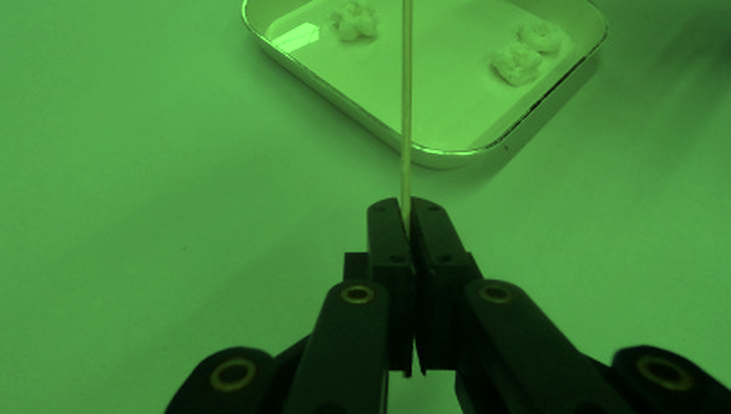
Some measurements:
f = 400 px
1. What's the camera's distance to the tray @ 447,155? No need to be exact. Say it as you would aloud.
one hundred fifty-four millimetres
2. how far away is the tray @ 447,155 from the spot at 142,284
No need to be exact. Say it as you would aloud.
one hundred twenty-two millimetres
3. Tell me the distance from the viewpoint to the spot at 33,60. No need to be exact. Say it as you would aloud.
one hundred ninety-six millimetres
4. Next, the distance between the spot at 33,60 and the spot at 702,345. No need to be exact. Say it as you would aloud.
three hundred sixteen millimetres
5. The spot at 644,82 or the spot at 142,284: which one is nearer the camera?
the spot at 142,284
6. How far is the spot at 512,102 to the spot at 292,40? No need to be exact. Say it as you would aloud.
one hundred eighteen millimetres
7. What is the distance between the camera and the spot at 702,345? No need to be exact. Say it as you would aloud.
one hundred thirty-eight millimetres
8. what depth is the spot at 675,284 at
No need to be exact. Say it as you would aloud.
one hundred fifty millimetres
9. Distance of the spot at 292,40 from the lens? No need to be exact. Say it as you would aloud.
two hundred ten millimetres
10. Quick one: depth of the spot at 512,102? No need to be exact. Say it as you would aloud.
one hundred ninety-four millimetres
